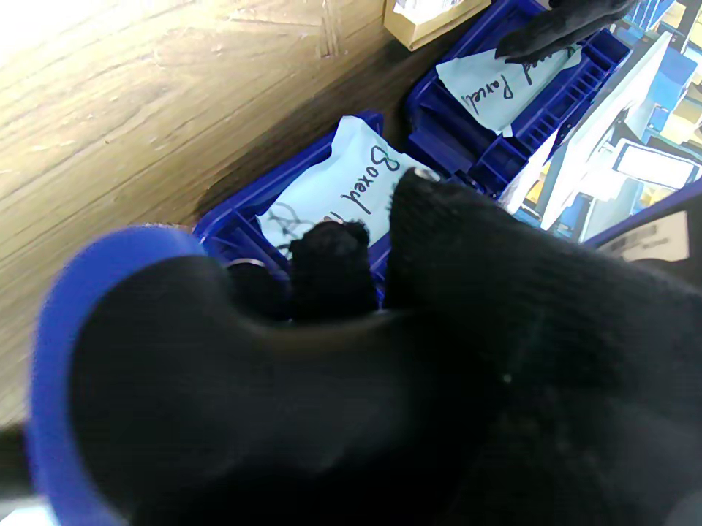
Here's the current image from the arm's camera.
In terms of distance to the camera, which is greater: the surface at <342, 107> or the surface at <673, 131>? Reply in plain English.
Of the surface at <342, 107> and the surface at <673, 131>, the one sitting further away is the surface at <673, 131>.
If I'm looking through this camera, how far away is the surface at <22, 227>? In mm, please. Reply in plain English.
The depth at the surface at <22, 227> is 214 millimeters.
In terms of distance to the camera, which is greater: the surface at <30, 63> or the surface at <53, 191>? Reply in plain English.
Between the surface at <30, 63> and the surface at <53, 191>, the more distant from the lens is the surface at <53, 191>.
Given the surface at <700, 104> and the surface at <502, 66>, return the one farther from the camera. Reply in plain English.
Of the surface at <700, 104> and the surface at <502, 66>, the one farther from the camera is the surface at <700, 104>.
